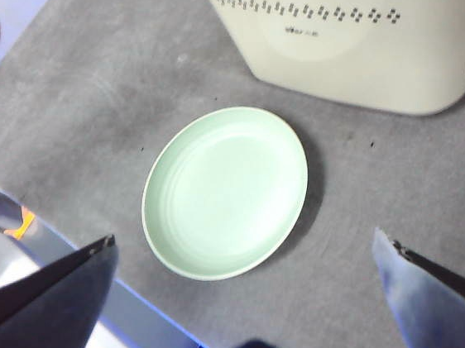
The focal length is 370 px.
The gripper must shift which way to line up with the plate located at (225, 193), left or right? -> left
how far forward must the claw go to be level with the plate located at (225, 193) -> ~27.1 cm
